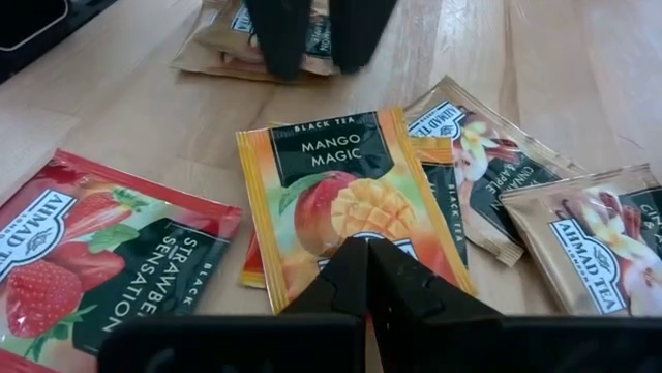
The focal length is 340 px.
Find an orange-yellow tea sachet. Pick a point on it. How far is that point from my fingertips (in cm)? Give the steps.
Where the fingertips would meet: pixel (364, 245), depth ≈ 10.9 cm
Orange-yellow tea sachet: pixel (336, 181), depth ≈ 12.0 cm
Forward = object depth − fingertip depth = 12.0 − 10.9 = 1.1 cm
Right of the fingertips ≈ -0.9 cm
Down from the fingertips ≈ -2.1 cm
Distance = √(forward² + right² + down²) = √(1.1² + (-0.9)² + (-2.1)²) = 2.5 cm
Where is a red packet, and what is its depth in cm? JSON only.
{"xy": [114, 241], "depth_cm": 10.6}
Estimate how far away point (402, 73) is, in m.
0.17
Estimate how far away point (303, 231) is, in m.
0.11
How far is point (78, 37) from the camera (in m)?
0.17
